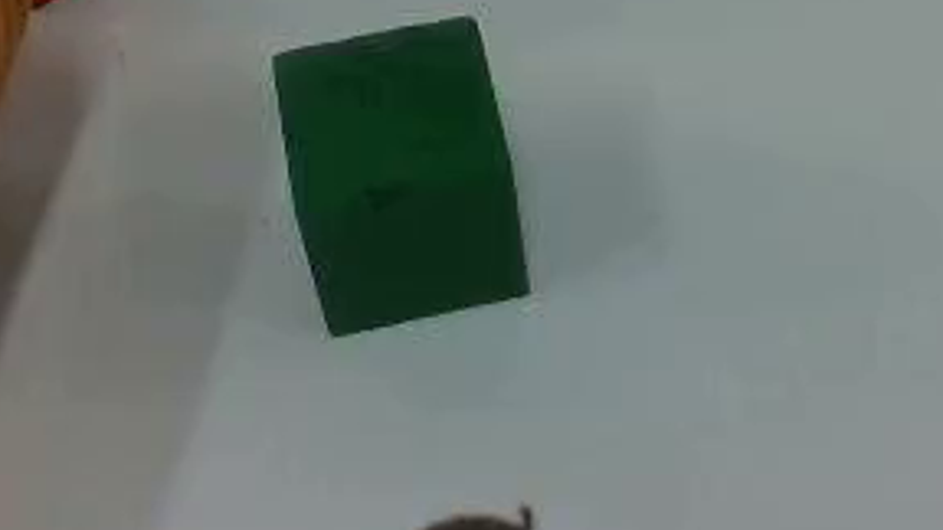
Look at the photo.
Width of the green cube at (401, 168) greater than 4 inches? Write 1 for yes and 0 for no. 0
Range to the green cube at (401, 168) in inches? 17.2 inches.
